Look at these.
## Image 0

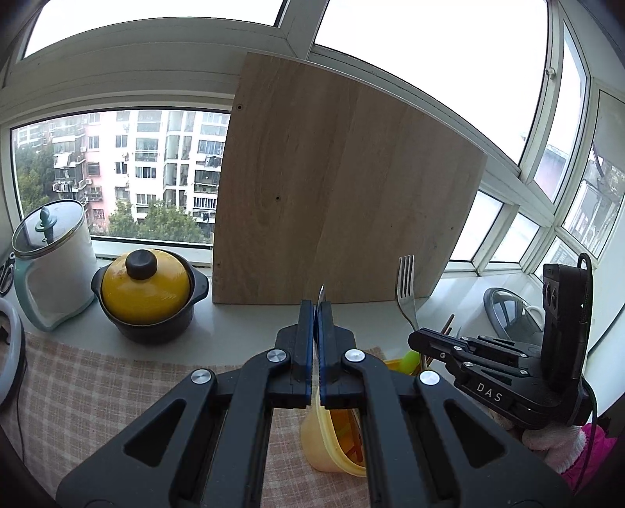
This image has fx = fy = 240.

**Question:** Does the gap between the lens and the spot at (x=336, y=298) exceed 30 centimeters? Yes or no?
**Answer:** yes

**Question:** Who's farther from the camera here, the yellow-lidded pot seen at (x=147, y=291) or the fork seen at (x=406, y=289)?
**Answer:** the yellow-lidded pot

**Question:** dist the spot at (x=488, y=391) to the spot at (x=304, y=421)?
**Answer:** approx. 23.4 centimeters

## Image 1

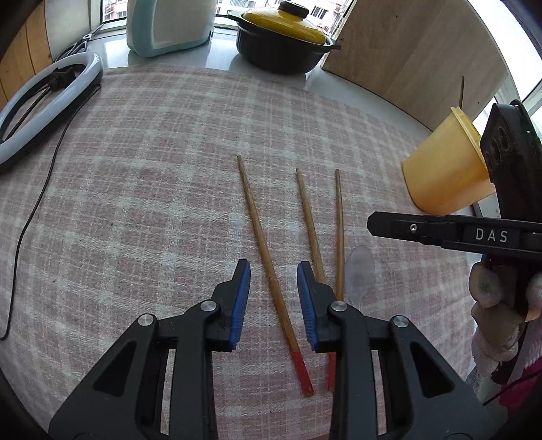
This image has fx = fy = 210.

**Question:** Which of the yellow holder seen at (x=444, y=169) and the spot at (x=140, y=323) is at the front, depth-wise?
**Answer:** the spot at (x=140, y=323)

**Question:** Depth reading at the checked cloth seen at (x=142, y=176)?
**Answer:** approx. 15.5 centimeters

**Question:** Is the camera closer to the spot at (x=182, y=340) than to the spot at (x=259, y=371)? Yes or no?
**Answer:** yes

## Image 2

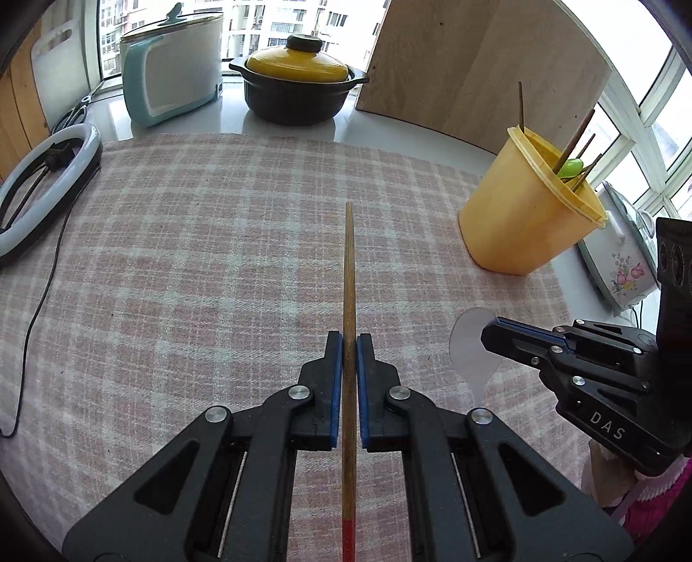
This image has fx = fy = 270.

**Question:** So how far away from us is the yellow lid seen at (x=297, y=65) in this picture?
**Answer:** approx. 25.3 centimeters

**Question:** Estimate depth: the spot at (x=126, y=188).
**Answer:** approx. 20.8 centimeters

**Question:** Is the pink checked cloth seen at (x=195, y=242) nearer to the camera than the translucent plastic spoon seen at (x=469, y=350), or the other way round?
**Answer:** the translucent plastic spoon

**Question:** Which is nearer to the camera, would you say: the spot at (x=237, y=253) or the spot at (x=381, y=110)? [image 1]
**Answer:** the spot at (x=237, y=253)

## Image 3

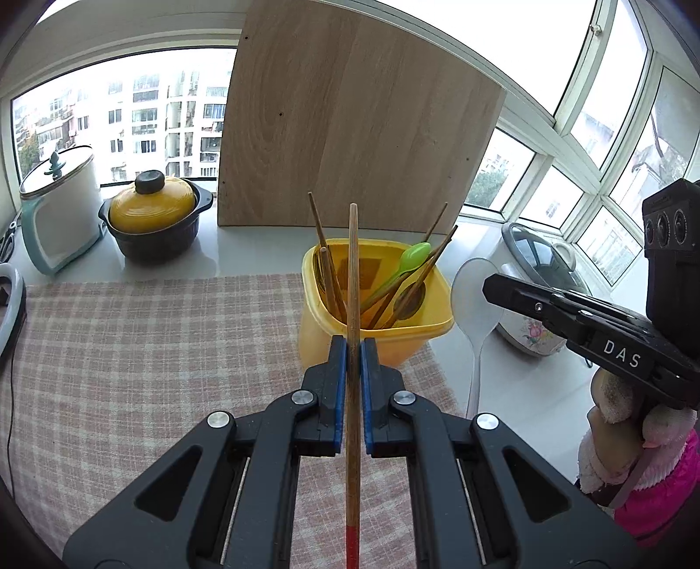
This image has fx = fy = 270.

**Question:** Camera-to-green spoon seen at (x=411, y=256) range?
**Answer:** approx. 28.8 centimeters

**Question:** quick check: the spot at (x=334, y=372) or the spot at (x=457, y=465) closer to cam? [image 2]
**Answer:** the spot at (x=457, y=465)

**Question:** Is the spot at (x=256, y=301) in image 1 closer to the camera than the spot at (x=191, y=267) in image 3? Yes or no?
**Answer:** yes

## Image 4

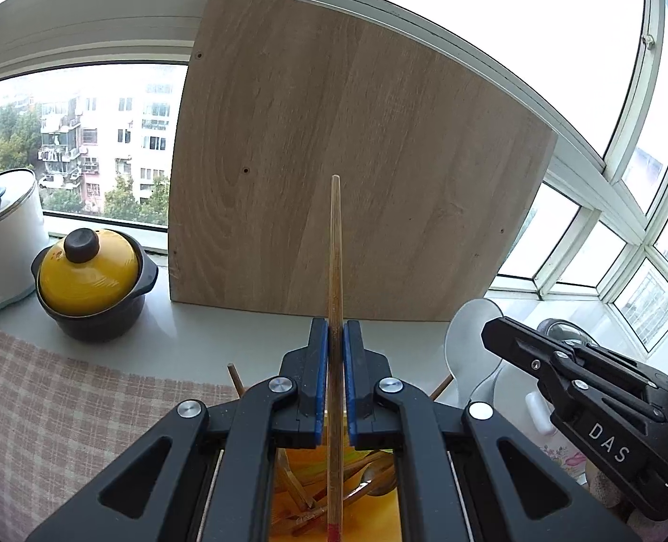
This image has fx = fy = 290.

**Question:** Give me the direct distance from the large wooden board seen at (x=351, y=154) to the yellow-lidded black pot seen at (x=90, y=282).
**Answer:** approx. 34.3 centimeters

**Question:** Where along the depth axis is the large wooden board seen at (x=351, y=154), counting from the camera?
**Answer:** approx. 32.2 centimeters

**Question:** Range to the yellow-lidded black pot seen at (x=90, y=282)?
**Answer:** approx. 24.7 centimeters

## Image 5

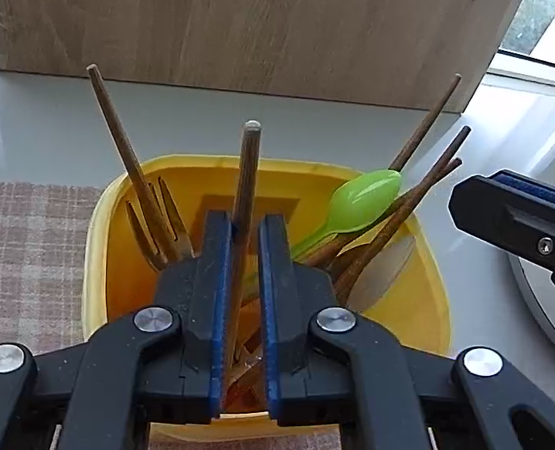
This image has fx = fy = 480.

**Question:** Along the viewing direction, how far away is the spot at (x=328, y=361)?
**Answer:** approx. 8.2 centimeters

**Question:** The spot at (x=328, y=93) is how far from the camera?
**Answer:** approx. 49.9 centimeters

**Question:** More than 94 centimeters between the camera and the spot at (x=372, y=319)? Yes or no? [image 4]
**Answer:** no

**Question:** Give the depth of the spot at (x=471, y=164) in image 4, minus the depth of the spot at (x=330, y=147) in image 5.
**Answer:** -10.2 centimeters

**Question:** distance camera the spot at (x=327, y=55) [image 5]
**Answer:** approx. 45.8 centimeters

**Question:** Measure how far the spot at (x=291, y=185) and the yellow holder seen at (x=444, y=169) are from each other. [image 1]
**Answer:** approx. 20.8 centimeters

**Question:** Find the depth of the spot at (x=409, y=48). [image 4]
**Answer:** approx. 25.6 centimeters

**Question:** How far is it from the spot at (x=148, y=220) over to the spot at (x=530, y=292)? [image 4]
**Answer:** approx. 100.1 centimeters

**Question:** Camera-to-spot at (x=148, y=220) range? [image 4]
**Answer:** approx. 44.4 centimeters

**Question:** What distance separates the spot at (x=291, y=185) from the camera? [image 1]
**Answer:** approx. 19.9 centimeters

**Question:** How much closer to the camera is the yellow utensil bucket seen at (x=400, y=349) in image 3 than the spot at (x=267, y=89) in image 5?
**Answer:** 22.6 centimeters

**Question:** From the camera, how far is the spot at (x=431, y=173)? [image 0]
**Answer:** approx. 41.7 centimeters

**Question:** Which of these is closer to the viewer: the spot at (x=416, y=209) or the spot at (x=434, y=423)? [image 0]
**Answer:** the spot at (x=434, y=423)

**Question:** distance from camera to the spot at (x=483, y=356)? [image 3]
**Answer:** approx. 41.2 centimeters

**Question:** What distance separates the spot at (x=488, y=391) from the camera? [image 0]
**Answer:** approx. 9.7 centimeters

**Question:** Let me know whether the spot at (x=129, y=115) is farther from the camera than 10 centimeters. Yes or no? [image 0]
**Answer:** yes

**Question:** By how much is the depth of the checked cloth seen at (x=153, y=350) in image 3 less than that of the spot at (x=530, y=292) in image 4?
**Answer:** 49.7 centimeters

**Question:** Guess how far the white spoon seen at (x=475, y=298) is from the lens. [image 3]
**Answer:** approx. 16.1 centimeters

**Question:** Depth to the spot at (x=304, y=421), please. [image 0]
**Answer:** approx. 24.8 centimeters

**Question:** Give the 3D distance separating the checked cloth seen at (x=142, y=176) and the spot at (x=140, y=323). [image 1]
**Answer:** approx. 13.5 centimeters

